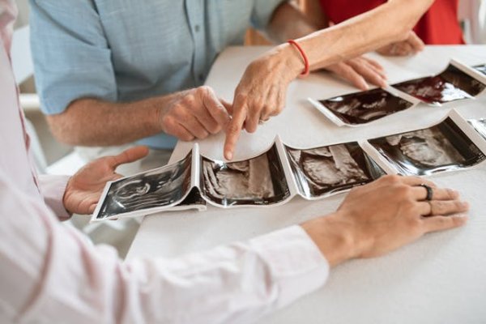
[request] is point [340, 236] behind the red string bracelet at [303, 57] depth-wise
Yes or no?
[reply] no
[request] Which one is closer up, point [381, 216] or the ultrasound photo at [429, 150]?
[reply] point [381, 216]
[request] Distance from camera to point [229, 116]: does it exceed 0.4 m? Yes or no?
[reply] yes
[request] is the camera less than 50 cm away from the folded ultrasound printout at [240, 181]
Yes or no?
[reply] no
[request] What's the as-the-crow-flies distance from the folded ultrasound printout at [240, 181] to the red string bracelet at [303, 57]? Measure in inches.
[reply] 8.9 in
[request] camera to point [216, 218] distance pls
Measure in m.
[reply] 0.690 m
